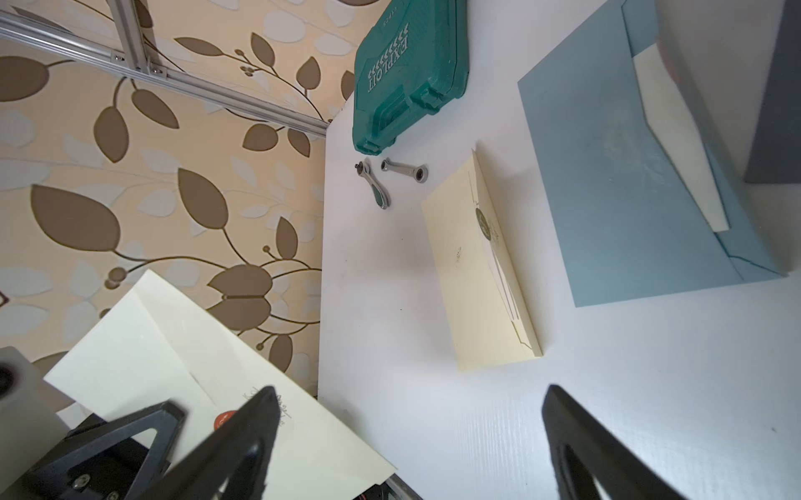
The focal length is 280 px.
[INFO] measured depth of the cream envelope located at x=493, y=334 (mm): 294
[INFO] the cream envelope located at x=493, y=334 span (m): 0.21
